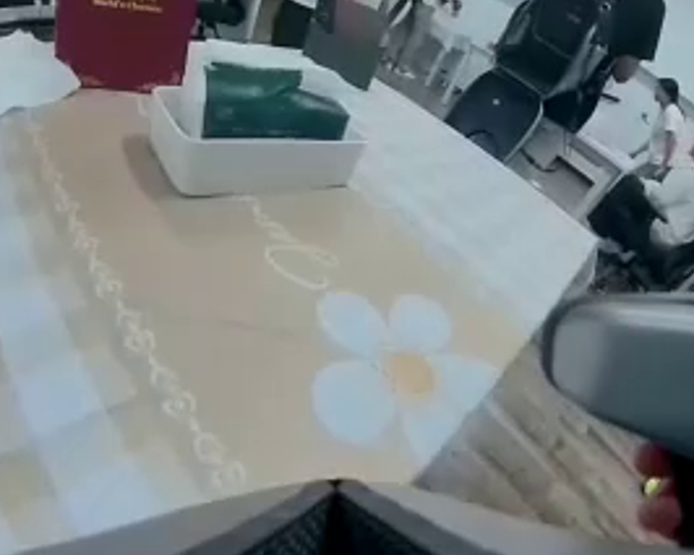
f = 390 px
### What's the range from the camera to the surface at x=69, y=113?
37.7 cm

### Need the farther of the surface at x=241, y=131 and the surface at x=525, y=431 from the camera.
The surface at x=525, y=431

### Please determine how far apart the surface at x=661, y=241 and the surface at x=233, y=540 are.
291.0 cm

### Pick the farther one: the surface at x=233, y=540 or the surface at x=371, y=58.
The surface at x=371, y=58

